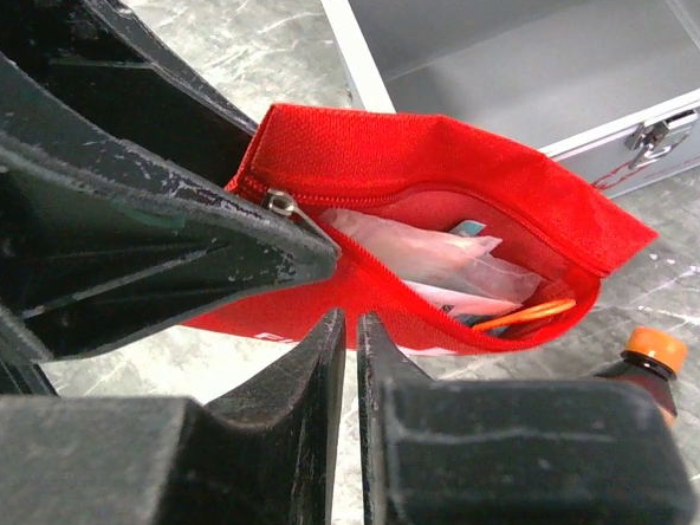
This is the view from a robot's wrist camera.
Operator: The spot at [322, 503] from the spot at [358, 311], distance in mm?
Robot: 83 mm or so.
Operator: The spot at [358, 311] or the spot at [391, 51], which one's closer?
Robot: The spot at [358, 311].
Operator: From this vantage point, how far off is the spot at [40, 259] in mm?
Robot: 107 mm, roughly.
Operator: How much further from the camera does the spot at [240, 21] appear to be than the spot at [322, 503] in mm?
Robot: The spot at [240, 21] sits 316 mm further back.
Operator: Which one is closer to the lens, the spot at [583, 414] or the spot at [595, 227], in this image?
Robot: The spot at [583, 414] is the nearer one.
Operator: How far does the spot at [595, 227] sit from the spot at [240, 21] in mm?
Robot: ~350 mm
